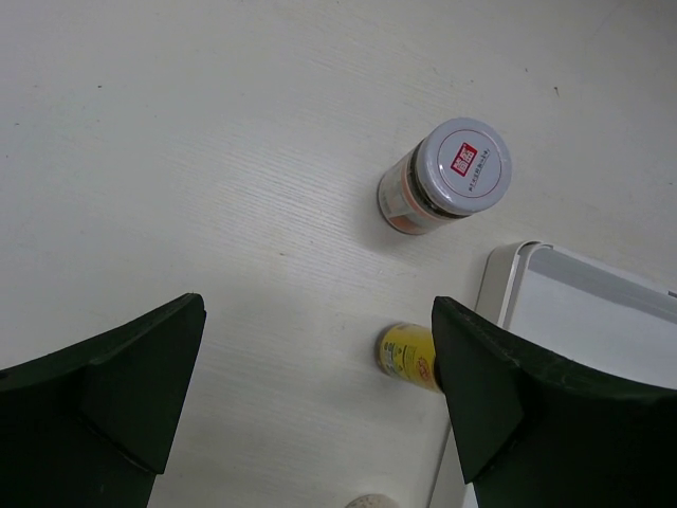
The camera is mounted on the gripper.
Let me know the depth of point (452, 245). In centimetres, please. Maybe 35.5cm.
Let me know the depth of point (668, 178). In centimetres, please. Maybe 40.8cm.
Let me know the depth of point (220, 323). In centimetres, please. Maybe 31.0cm.
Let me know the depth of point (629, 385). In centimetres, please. Maybe 6.9cm.
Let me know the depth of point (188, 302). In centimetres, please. Maybe 13.8cm.
